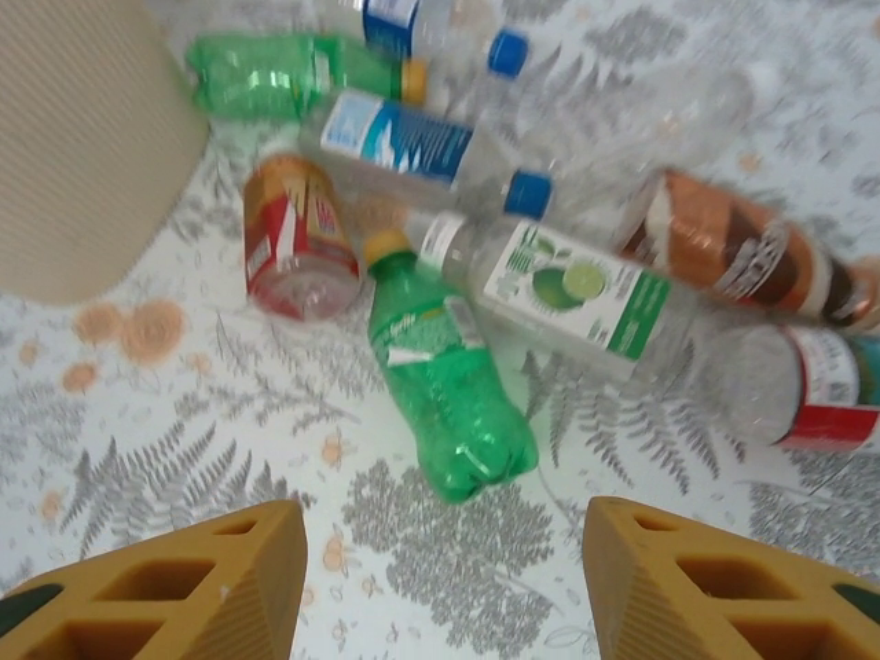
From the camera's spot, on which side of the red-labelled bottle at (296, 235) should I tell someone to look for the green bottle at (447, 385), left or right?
right
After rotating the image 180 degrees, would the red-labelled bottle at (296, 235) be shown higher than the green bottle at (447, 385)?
no
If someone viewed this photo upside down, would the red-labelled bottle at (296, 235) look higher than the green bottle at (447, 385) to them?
no
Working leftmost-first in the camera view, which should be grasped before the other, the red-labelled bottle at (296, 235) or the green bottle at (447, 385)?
the red-labelled bottle
